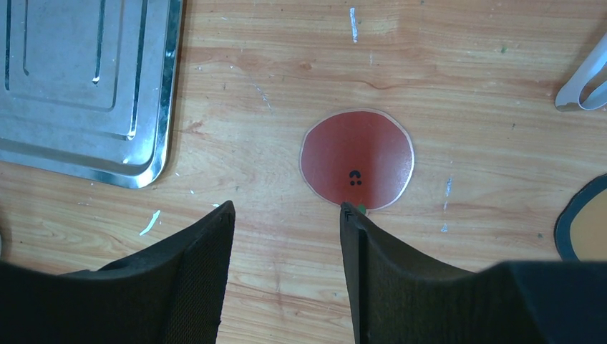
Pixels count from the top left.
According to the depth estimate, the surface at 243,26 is 254 millimeters from the camera.
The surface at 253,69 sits 255 millimeters from the camera.
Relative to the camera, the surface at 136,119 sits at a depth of 282 millimeters.
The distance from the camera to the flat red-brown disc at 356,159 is 244 millimeters.
